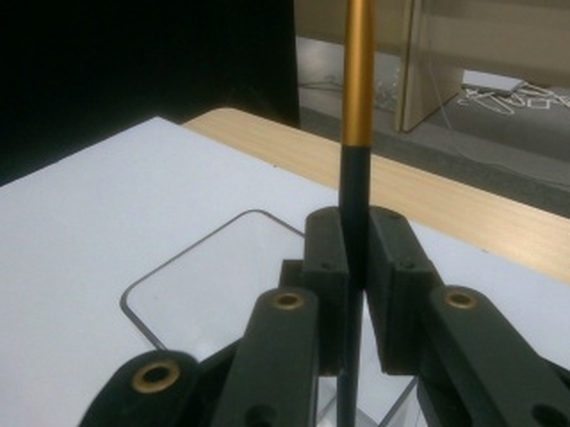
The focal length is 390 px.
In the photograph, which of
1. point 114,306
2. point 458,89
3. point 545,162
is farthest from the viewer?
point 458,89

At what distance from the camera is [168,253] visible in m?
0.302

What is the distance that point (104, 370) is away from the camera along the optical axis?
231mm

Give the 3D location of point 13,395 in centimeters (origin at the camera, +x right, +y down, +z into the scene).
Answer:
(-14.8, 10.0, 22.5)

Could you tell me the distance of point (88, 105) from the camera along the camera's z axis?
0.891 meters

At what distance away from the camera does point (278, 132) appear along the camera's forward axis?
0.469 meters

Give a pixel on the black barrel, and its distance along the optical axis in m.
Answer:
[353, 191], 0.097 m

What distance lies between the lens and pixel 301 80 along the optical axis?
7.419 feet

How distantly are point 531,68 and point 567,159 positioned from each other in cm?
47.7

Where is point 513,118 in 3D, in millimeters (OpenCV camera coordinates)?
(1117, -466, 1790)

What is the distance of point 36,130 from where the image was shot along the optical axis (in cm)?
82.1

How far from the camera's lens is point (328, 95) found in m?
2.150

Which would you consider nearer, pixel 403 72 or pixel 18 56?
pixel 18 56

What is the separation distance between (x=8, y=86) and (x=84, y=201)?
0.562 m

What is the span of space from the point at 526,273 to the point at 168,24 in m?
1.004

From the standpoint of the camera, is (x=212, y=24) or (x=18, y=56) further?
(x=212, y=24)

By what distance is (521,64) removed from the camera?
1.303 metres

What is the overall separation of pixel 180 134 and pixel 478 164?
56.77 inches
